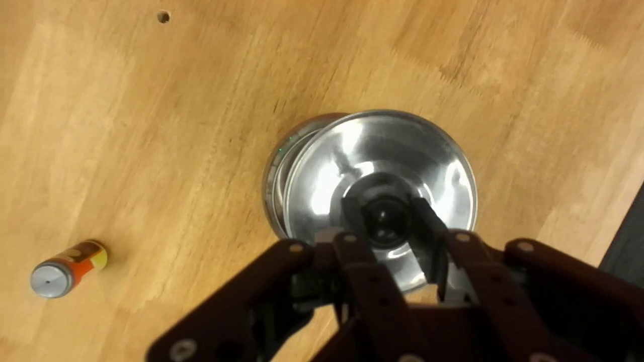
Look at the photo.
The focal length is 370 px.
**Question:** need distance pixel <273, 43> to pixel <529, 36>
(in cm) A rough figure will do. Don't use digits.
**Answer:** twenty-two centimetres

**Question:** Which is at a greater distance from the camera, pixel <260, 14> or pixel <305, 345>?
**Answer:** pixel <305, 345>

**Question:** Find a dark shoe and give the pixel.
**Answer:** no dark shoe visible

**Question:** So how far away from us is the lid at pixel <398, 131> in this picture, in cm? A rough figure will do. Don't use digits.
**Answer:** eighteen centimetres

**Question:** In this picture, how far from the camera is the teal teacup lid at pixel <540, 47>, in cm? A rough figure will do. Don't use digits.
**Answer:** no teal teacup lid in view

